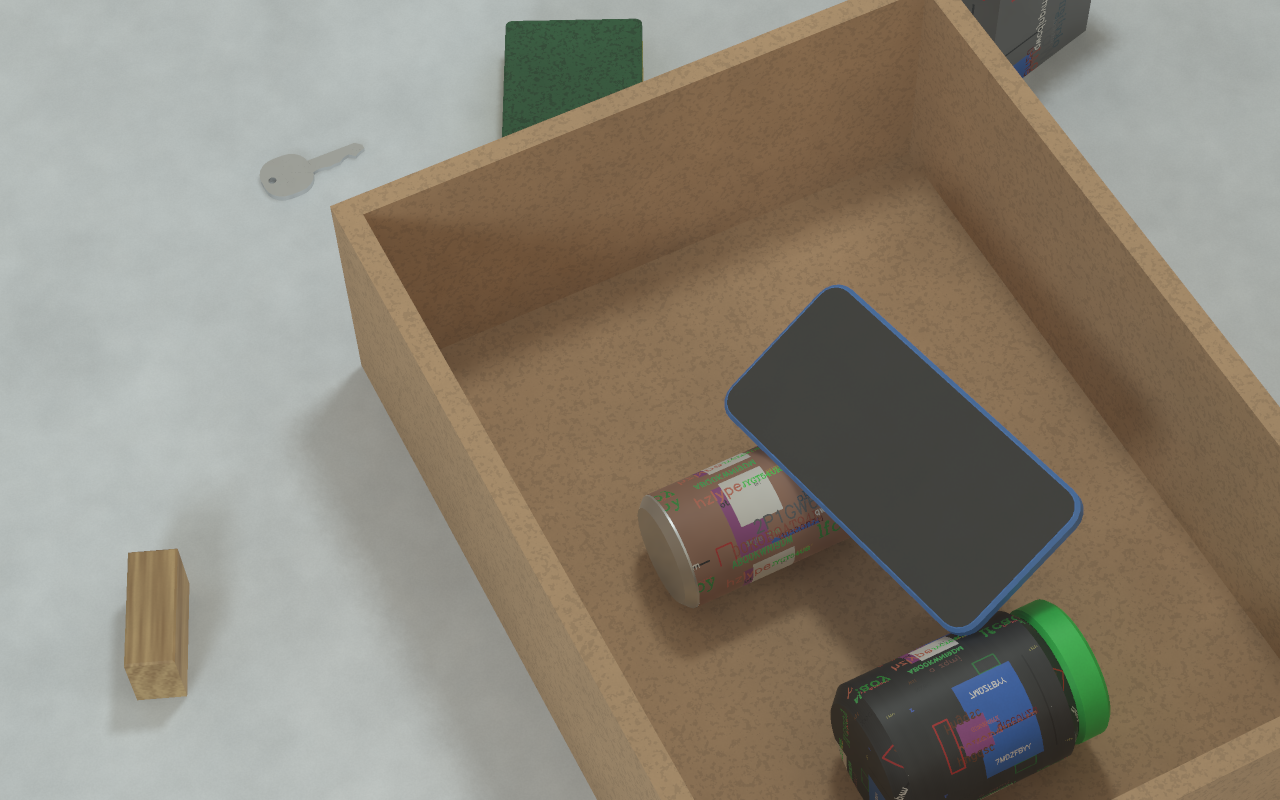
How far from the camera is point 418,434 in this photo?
1126mm

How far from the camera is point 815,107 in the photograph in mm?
1194

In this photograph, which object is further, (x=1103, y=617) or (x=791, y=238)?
(x=791, y=238)

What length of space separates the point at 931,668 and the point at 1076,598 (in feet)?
0.386

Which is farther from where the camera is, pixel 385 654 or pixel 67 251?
pixel 67 251

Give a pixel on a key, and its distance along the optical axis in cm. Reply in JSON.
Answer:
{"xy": [301, 171], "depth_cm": 126.3}

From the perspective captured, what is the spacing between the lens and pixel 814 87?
1.182 metres

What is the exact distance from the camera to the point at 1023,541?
3.410 feet

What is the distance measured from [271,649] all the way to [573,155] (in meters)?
0.254

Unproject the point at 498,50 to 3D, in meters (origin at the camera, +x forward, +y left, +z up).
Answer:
(1.309, 0.072, 0.179)

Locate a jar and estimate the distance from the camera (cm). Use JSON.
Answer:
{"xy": [972, 709], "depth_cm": 101.9}

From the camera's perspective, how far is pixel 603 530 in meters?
1.144

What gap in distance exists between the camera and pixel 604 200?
1.173m

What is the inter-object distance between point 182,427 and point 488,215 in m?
0.178

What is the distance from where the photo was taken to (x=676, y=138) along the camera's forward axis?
1.162 m

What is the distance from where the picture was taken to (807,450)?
1.092 meters

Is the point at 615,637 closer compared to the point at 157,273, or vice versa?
the point at 615,637

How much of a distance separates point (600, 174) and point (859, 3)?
14.1cm

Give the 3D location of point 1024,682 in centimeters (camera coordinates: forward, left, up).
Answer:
(102.5, -15.4, -11.3)
